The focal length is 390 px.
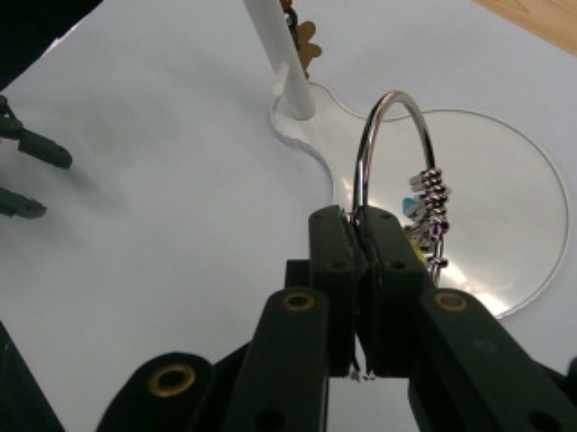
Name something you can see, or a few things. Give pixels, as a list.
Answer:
- metal key ring (393, 150)

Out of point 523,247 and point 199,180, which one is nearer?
point 523,247

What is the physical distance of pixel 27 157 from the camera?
0.42 meters

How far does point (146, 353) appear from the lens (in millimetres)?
326

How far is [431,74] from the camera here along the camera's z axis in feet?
1.08

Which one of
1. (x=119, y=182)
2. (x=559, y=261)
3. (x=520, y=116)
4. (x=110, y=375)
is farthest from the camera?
(x=119, y=182)

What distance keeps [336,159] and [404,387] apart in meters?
0.18

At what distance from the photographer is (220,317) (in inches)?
12.54

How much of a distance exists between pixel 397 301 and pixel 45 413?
476mm

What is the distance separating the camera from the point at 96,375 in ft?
1.09

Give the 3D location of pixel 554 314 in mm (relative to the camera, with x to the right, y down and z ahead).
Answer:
(183, 68, 256)

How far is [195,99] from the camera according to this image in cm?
38.7

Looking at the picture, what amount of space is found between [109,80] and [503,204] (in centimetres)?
39.8

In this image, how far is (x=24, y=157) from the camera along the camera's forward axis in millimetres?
421

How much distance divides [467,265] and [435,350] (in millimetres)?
231

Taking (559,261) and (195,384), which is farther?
(559,261)

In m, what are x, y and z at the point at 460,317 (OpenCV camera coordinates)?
(0.030, 0.018, 0.066)

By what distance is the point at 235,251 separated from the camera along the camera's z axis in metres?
0.33
